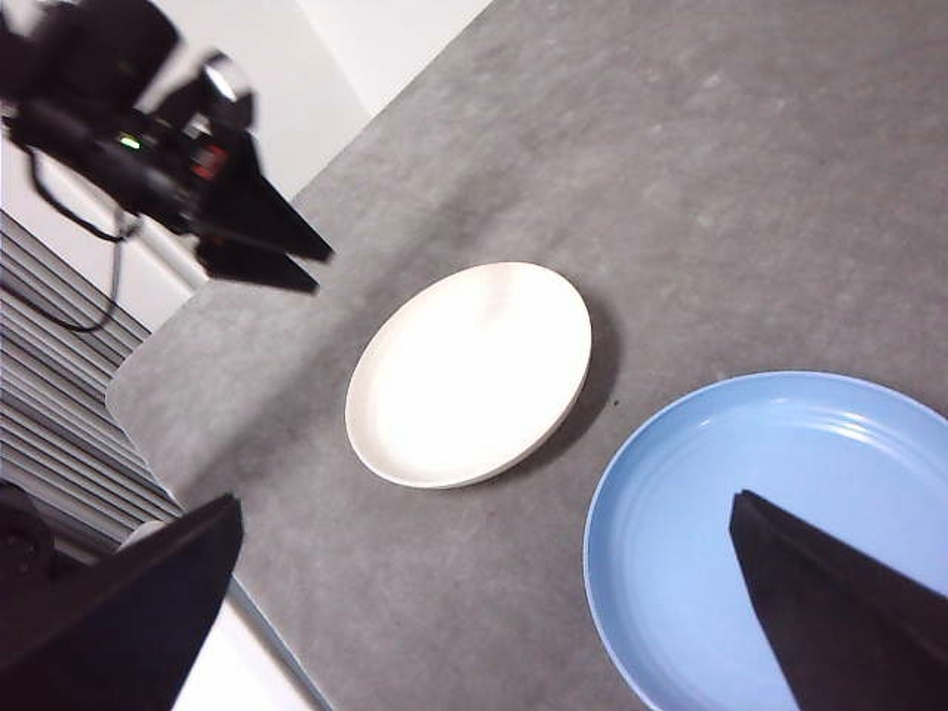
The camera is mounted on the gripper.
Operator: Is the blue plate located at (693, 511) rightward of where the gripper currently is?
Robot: Yes
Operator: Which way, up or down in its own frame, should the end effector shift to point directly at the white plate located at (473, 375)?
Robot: down
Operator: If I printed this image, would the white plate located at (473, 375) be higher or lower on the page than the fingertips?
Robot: Higher
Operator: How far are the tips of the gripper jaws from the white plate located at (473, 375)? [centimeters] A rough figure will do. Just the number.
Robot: 38
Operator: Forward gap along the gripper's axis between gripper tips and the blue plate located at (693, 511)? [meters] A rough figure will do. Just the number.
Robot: 0.21
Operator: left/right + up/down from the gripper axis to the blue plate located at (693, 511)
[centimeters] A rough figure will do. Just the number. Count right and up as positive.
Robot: [11, -14]
